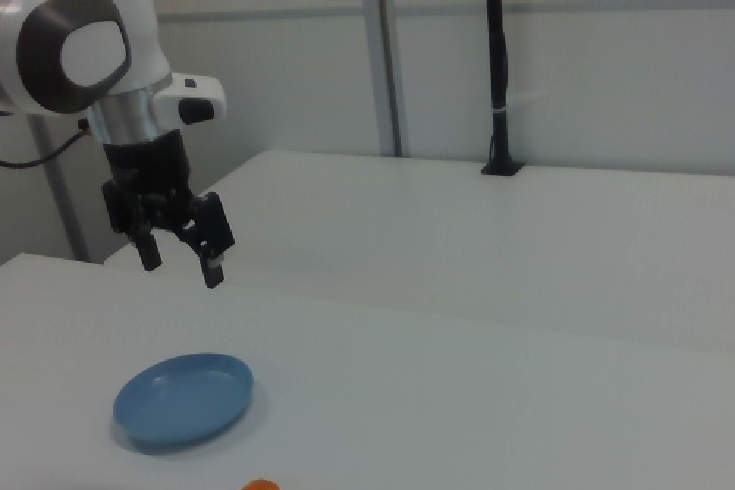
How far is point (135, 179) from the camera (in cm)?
86.2
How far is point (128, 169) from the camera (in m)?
0.86
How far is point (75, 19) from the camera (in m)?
0.71
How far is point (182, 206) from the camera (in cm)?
88.6
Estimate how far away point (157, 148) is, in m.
0.85
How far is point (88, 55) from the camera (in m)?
0.73
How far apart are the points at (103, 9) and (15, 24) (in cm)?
7.6
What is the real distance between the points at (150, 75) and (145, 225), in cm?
18.1
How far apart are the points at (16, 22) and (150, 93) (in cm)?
14.1
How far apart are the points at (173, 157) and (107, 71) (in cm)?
13.1
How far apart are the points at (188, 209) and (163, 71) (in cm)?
14.1
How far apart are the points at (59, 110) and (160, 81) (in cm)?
11.8
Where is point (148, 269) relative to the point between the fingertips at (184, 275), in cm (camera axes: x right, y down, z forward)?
-4.2, -0.8, 1.4
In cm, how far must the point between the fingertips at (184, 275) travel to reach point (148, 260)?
4.6
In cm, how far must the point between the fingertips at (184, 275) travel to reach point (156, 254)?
4.6
